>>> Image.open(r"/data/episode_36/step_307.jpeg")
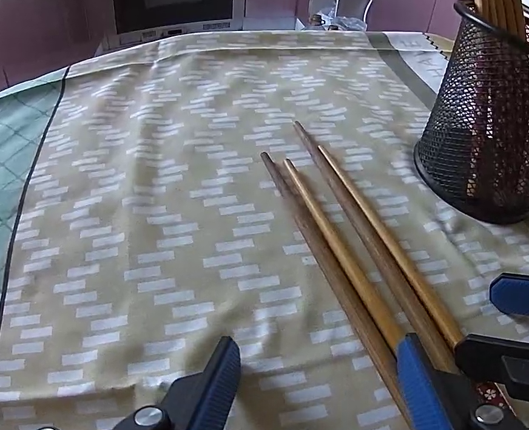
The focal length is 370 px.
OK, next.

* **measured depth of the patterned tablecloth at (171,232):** 6.7 inches.
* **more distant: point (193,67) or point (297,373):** Point (193,67).
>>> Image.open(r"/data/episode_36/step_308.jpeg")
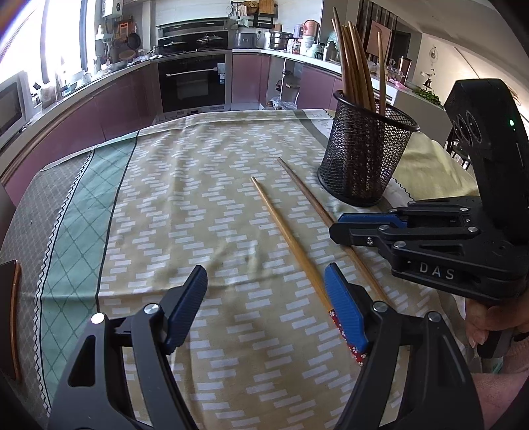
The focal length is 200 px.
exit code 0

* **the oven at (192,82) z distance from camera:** 73.8 inches.
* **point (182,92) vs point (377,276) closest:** Point (377,276).
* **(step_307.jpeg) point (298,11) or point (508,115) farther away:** Point (298,11).
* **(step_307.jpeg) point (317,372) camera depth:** 4.9 inches.
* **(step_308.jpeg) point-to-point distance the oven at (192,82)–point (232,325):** 98.6 inches.
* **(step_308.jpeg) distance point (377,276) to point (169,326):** 6.1 inches.
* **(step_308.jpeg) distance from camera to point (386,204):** 8.2 inches.
